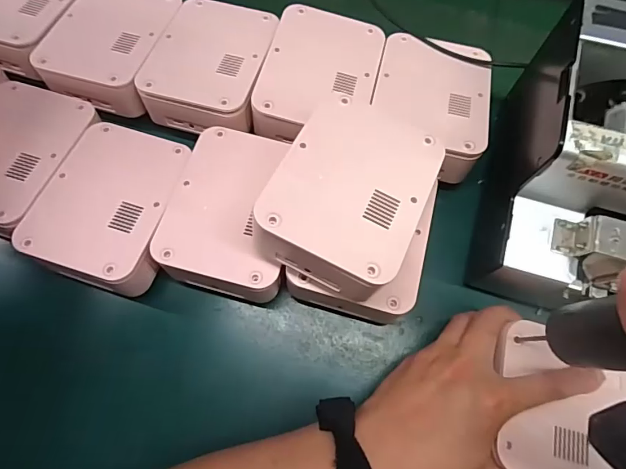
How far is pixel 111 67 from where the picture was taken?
36.8 centimetres

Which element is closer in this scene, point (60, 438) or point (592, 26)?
point (592, 26)

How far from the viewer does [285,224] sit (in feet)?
0.867

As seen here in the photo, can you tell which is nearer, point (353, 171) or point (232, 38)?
point (353, 171)

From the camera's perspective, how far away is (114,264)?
0.318m

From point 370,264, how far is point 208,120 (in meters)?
0.205

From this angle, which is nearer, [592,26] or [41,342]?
[592,26]

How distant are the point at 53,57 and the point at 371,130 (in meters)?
0.289

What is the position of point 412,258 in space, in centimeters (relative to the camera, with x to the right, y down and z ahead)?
(7.5, 1.7, 32.2)

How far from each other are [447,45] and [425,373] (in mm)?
289

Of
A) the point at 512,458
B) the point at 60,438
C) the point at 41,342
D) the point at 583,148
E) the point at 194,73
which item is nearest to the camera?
the point at 583,148

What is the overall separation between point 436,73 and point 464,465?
0.303 meters

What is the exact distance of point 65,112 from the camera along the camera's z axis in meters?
0.367

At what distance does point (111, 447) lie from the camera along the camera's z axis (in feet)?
1.943

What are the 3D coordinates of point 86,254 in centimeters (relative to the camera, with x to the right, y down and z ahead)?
(-16.6, 1.4, 31.9)

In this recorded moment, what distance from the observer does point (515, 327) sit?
30.0 cm

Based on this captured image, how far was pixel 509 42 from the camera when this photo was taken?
452mm

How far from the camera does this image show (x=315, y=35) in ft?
1.250

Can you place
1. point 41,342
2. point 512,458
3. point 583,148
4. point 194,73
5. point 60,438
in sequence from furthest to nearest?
point 60,438 → point 41,342 → point 194,73 → point 512,458 → point 583,148

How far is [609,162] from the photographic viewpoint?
0.802 ft

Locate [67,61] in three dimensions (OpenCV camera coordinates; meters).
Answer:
(-0.212, -0.151, 0.369)

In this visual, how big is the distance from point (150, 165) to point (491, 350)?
0.294 metres

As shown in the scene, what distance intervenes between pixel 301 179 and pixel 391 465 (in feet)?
0.586
